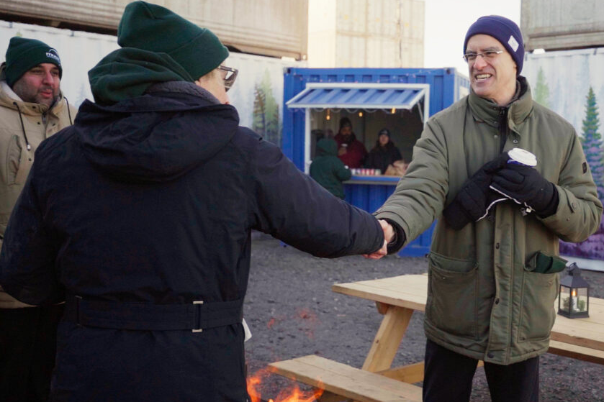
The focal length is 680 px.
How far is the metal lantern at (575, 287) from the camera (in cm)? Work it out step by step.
Endpoints: (574, 262), (573, 318)
Physical size: about 31.2 cm
Apparent size = sqrt((574 - 573)^2 + (318 - 262)^2) = 56 px
Distance from the camera = focal length * physical size / apparent size = 680 * 31.2 / 56 = 378.9 cm
